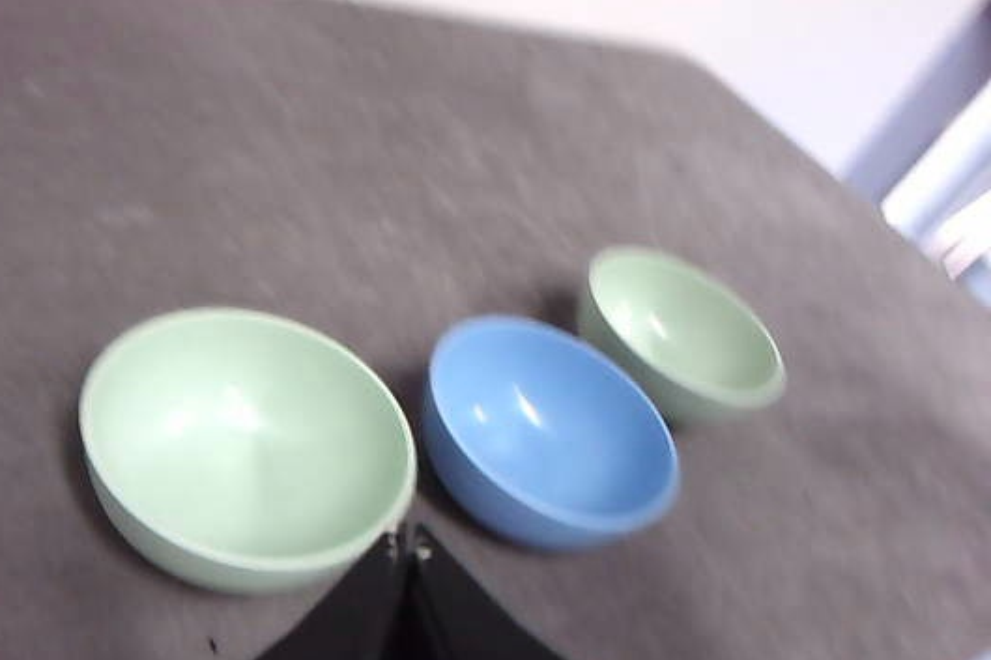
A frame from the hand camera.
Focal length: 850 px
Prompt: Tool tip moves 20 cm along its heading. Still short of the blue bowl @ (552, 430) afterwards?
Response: yes

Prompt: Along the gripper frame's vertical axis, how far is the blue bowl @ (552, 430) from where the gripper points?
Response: Go 12.5 cm down.

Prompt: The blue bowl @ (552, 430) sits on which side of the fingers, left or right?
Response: It's right for the blue bowl @ (552, 430).

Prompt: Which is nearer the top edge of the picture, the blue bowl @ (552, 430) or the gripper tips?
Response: The blue bowl @ (552, 430) is closer to the top edge than the gripper tips.

